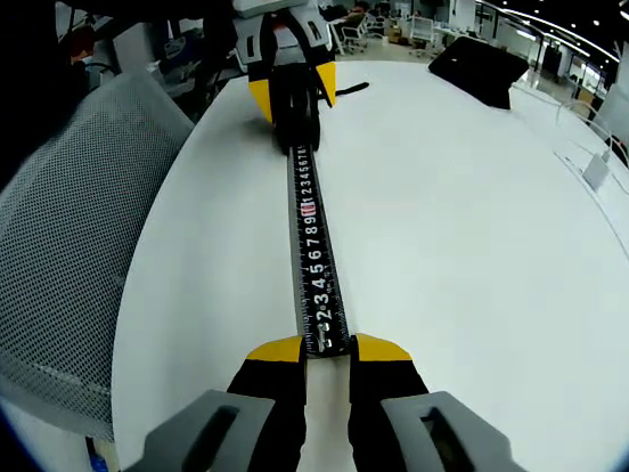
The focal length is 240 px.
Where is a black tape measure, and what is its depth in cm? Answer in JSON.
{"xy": [325, 332], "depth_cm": 11.7}
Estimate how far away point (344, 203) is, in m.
0.192
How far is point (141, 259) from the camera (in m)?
0.165
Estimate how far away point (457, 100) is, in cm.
32.8
